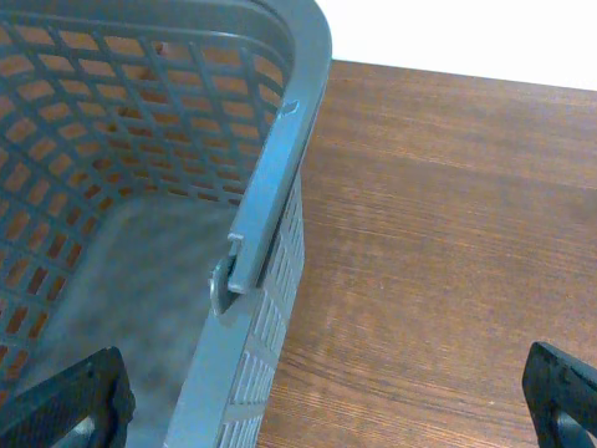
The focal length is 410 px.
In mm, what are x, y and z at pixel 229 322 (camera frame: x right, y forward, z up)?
(-25, 149, -36)

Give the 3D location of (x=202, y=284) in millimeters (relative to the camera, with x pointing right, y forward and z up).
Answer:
(-98, 425, -62)

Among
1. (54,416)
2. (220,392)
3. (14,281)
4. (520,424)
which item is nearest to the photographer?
(54,416)

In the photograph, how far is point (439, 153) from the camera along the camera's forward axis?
1.578 ft

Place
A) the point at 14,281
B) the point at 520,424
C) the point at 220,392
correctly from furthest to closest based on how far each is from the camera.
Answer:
the point at 14,281 > the point at 520,424 > the point at 220,392

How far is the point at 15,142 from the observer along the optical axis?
0.357 meters

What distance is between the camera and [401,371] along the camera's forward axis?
1.250ft

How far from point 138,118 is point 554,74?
0.496 metres

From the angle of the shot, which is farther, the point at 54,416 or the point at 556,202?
the point at 556,202

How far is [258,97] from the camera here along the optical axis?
285 mm

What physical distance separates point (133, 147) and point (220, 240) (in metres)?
0.127

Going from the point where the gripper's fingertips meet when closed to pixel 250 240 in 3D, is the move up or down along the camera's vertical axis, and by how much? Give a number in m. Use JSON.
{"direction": "up", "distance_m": 0.028}

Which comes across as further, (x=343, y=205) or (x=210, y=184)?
(x=343, y=205)

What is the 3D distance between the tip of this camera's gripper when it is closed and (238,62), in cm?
24.8

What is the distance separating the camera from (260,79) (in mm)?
270

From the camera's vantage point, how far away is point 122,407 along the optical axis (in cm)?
9.8

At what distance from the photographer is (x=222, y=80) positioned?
30.7cm

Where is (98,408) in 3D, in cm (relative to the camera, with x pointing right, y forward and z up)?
(-4.2, 8.9, -4.0)

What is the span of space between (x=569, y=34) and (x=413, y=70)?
0.186m

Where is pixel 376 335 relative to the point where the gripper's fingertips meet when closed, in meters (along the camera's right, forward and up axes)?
(0.072, 0.304, -0.077)

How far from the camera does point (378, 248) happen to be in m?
0.439

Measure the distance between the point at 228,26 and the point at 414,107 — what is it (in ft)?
1.091

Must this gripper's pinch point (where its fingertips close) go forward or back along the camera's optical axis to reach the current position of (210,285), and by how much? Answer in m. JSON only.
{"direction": "forward", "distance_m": 0.051}

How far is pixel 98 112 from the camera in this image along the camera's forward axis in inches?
14.99

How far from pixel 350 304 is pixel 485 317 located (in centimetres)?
13.6

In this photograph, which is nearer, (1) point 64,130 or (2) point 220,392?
(2) point 220,392

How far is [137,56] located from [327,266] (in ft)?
0.868
